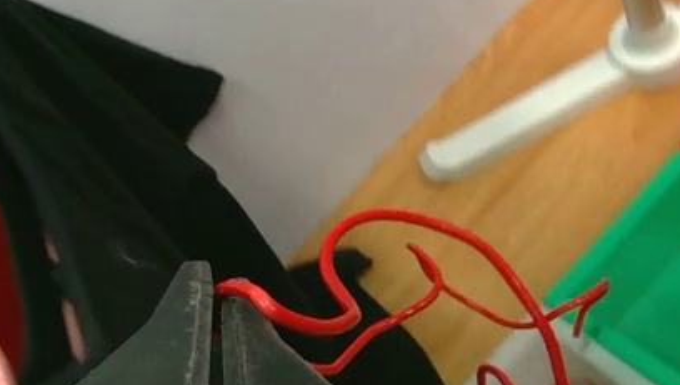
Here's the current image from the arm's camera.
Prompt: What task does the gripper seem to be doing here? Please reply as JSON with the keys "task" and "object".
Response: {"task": "holding or moving a bendy cord-like item", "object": "red wire or cable"}

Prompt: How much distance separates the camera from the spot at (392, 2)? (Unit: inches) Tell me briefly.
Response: Depth: 23.3 in.

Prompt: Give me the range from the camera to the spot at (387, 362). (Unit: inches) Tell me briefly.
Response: Looks like 21.2 in.

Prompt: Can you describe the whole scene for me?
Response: A grey gripper reaches in from the bottom edge, with a curly red wire or cable at its tips. Black fabric fills much of the left side, with a pale surface behind it. On the right are a light brown, wood-like surface, a white leg that looks like part of a stand, and part of a bright green container.

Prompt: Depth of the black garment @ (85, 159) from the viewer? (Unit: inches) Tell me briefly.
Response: 12.8 in.

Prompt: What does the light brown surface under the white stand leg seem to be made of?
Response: It seems to be made of wood, or something with a wood-grain finish.

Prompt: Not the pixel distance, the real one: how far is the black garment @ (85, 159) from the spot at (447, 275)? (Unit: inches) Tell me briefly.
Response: Best guess: 12.9 in.

